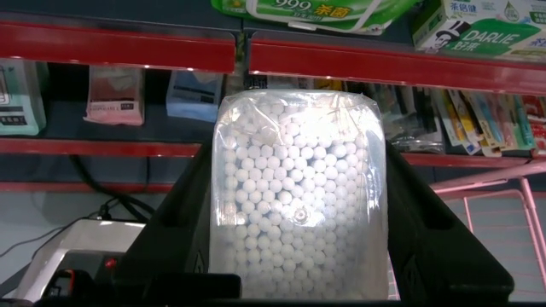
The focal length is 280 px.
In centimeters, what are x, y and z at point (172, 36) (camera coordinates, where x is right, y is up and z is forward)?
(-10.1, 12.3, 28.2)

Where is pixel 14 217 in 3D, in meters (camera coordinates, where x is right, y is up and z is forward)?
(-1.002, -0.235, 1.082)

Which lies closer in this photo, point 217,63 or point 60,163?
point 217,63

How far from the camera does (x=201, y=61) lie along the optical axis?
300 millimetres

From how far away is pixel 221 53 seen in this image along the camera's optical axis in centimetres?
29.5

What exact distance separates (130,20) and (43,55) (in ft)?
0.330

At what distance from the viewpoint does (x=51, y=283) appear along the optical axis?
842 mm

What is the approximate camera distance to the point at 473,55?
0.318m

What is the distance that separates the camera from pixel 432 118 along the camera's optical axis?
0.727 metres

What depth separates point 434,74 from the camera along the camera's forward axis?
33.1 centimetres

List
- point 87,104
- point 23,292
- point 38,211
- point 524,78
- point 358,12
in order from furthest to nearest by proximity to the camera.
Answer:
point 38,211
point 23,292
point 87,104
point 524,78
point 358,12

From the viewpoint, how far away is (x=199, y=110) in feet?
2.150

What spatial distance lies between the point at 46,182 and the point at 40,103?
571mm

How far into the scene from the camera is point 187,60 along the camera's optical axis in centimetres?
29.8

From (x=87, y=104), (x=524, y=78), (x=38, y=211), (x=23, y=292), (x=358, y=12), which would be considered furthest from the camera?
(x=38, y=211)

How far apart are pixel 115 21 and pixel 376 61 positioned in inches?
10.86

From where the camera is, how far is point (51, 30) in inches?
10.58

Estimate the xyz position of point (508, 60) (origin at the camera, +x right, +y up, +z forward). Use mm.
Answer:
(283, 116, 329)

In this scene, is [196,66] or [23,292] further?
[23,292]

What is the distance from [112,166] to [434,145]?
1.050 meters

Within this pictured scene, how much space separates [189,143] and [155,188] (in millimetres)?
456

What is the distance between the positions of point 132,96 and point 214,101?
182mm

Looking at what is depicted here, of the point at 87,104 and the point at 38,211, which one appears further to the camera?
the point at 38,211
